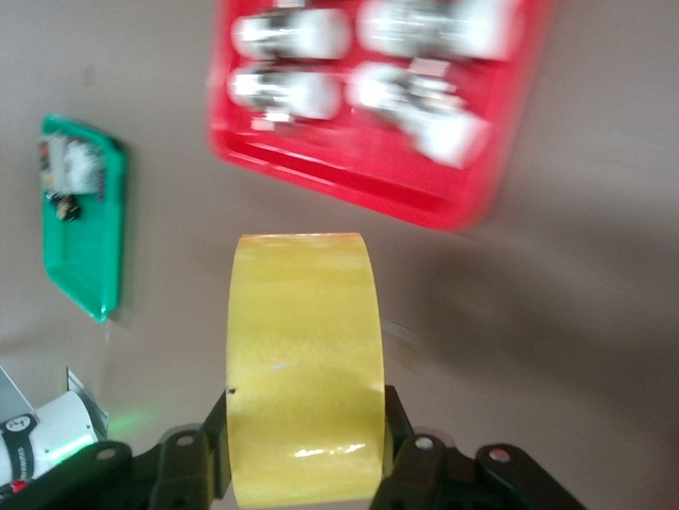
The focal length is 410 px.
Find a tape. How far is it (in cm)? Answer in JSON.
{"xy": [305, 367], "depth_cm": 12.7}
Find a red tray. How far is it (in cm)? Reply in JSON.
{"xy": [352, 158], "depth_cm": 40.5}
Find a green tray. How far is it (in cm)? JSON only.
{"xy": [83, 249], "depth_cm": 78.4}
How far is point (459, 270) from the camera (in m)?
0.360
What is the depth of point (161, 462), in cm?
10.7
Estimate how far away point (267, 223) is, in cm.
49.1
